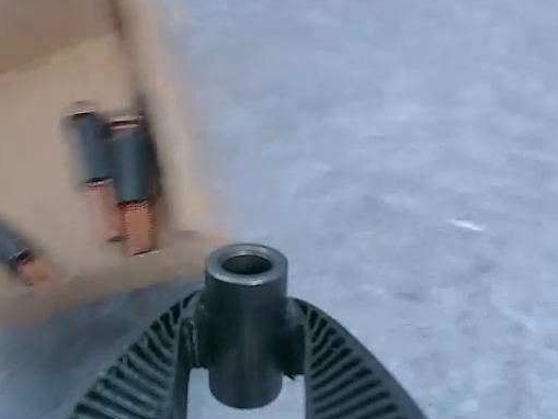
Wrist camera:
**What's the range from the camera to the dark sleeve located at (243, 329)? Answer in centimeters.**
about 11.1 centimeters

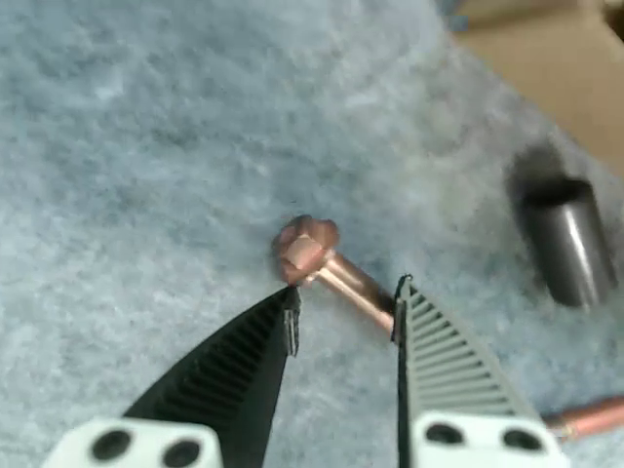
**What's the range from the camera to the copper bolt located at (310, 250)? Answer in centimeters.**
about 12.4 centimeters

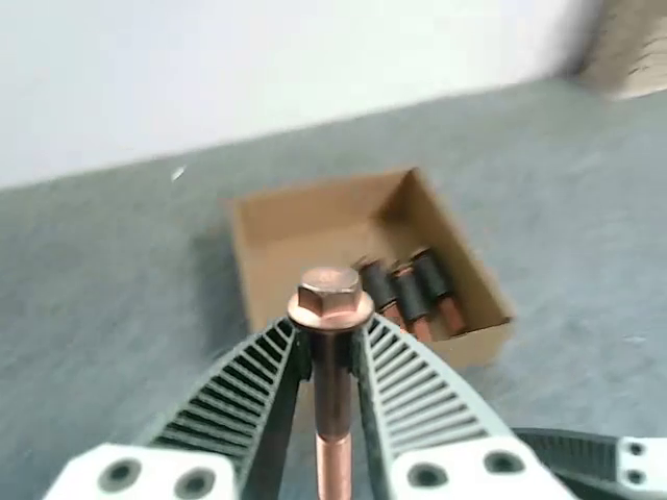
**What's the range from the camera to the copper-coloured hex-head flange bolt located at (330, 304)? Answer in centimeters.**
about 11.5 centimeters

